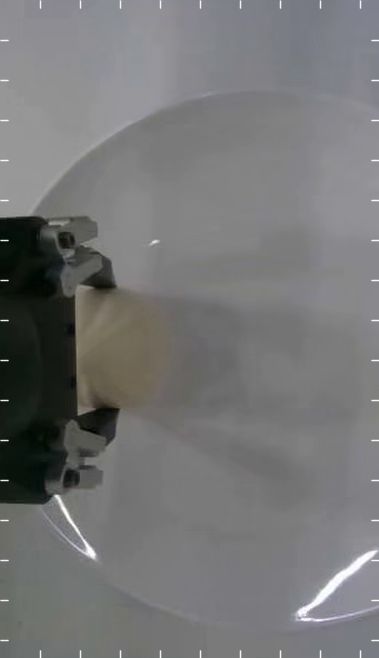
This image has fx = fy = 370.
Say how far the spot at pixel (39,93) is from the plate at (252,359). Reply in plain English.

I get 23.0 centimeters.

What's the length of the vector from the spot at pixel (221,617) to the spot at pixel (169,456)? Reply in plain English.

Somewhere around 10.5 centimeters.

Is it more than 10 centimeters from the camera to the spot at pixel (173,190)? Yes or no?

yes

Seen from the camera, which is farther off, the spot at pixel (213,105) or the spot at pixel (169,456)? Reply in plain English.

It's the spot at pixel (169,456).

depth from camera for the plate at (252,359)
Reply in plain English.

Approximately 23.4 centimeters.

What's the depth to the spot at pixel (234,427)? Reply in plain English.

About 23.6 centimeters from the camera.

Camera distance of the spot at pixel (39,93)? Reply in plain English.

Maybe 25.0 centimeters.

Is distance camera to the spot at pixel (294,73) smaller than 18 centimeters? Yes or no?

no

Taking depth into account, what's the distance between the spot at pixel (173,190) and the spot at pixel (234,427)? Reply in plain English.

The distance is about 15.5 centimeters.

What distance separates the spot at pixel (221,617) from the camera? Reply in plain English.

The spot at pixel (221,617) sits about 22.5 centimeters away.

